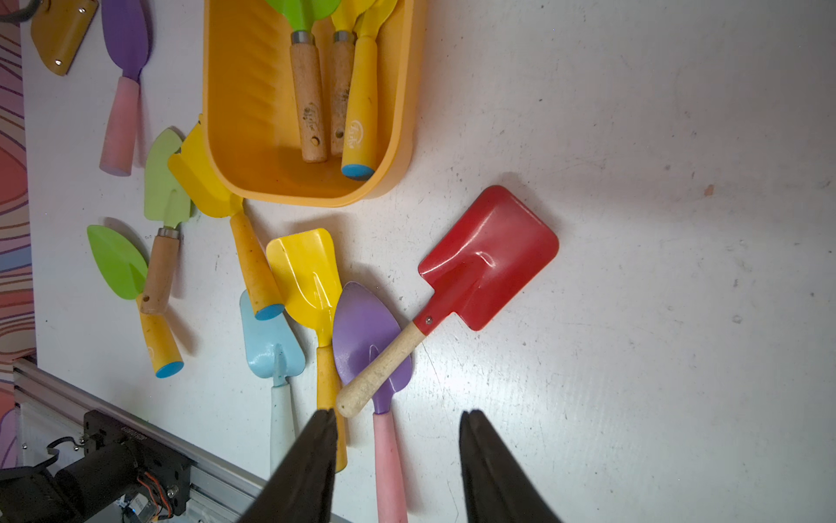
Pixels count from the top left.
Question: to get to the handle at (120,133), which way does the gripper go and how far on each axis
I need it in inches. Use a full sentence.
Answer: The TCP reaches the handle at (120,133) after a tool-frame translation of 12.4in left, 2.4in up and 11.0in forward.

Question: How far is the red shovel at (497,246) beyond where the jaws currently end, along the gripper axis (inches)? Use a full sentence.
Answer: The forward distance from the fingertips along the approach axis to the red shovel at (497,246) is 5.4in.

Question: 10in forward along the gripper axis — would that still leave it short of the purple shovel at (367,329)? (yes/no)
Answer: No.

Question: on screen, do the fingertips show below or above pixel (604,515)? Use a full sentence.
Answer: The fingertips appear above pixel (604,515) in the image.

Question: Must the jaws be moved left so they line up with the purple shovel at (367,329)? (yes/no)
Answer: Yes.

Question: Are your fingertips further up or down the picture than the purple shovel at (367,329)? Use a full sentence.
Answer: The fingertips are further down in the picture.

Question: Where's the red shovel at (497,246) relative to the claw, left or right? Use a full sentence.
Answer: With respect to the fingers, the red shovel at (497,246) is located on the right.

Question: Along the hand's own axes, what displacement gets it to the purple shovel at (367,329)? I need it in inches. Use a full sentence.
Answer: In the end effector's own frame, reaching the purple shovel at (367,329) takes a move of 1.4in left, 3.1in down and 5.7in forward.

